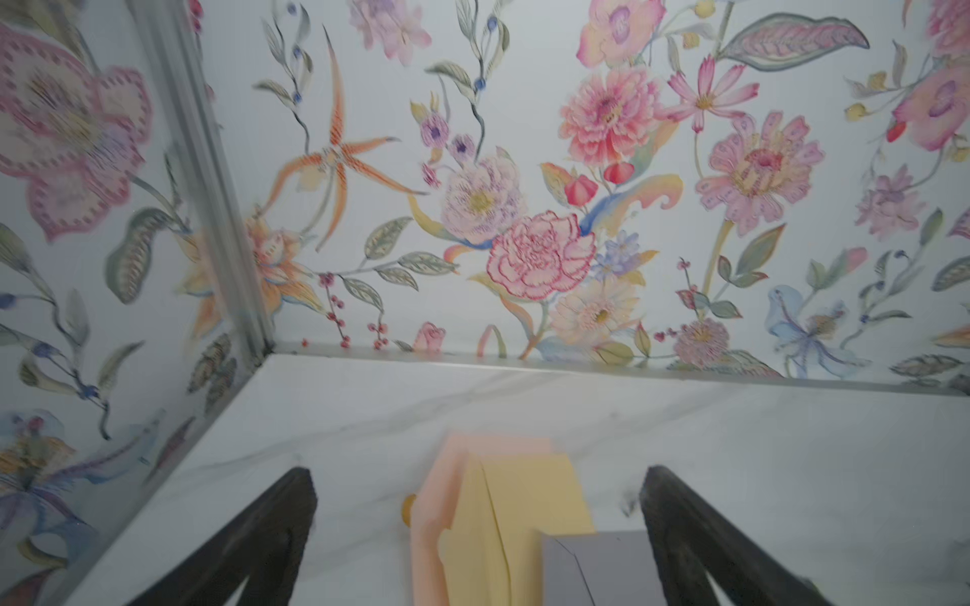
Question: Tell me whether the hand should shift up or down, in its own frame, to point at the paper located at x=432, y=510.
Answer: down

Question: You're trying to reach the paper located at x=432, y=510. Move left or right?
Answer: left

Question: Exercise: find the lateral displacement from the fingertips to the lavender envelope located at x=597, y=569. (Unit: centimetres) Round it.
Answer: 11 cm right

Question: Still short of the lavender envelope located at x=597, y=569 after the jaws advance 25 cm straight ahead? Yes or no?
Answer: no

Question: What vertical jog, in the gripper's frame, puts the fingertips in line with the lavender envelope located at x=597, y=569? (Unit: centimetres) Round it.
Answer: 26 cm down

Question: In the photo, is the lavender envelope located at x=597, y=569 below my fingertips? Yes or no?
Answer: yes

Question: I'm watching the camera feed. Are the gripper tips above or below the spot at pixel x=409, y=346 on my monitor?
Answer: below

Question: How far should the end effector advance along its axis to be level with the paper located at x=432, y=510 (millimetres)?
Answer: about 129 mm

